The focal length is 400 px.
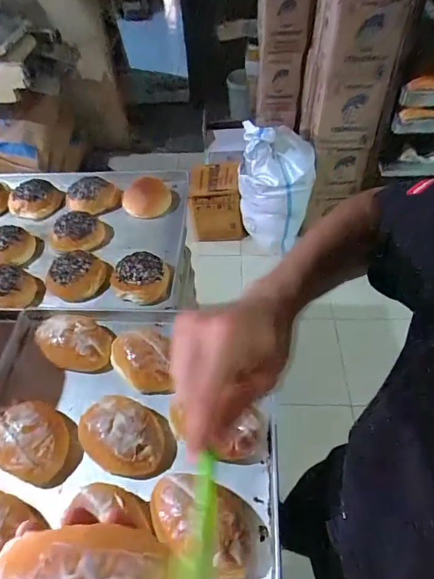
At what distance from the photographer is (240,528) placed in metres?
0.482

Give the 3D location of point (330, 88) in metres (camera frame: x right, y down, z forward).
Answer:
(0.437, -0.777, 1.551)

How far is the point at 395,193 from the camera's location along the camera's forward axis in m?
0.430

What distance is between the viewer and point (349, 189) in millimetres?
1891

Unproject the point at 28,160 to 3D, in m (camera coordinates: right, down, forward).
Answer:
(-0.974, -0.668, 2.077)

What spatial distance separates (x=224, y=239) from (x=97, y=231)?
4.146 ft

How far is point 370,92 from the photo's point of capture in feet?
4.991

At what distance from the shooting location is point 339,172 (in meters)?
1.801

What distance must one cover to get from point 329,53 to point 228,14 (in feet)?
2.231

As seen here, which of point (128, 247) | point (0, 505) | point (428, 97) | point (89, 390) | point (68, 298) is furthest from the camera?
point (428, 97)

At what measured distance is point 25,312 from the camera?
719mm

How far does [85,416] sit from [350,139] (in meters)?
1.568

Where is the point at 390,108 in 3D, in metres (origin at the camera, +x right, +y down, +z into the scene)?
(0.693, -0.724, 1.601)

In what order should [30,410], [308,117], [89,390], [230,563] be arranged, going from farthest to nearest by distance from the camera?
1. [308,117]
2. [89,390]
3. [30,410]
4. [230,563]

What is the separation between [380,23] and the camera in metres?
1.340

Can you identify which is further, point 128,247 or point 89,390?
point 128,247

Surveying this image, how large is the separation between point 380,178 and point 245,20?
0.997 meters

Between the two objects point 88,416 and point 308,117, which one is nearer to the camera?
point 88,416

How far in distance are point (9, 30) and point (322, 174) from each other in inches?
62.31

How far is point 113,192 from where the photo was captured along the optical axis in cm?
97.0

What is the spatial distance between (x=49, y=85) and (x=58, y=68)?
0.127m

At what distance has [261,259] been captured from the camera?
79.74 inches

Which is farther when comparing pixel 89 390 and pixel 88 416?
pixel 89 390
